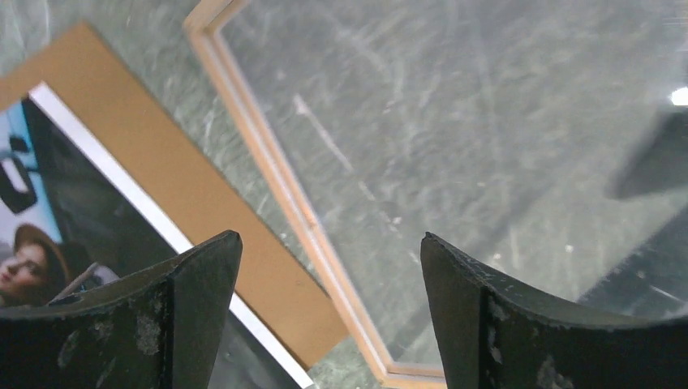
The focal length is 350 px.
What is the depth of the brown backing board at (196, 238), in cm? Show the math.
Actual size ≈ 40.8 cm
Endpoints: (35, 56), (310, 366)
Apparent size = √((310 − 35)² + (366 − 56)²) = 414 px
Distance from the camera = focal length × actual size / apparent size = 350 × 40.8 / 414 = 34.5 cm
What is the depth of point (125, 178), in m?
0.33
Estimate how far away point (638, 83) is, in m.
0.45
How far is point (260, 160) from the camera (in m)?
0.36
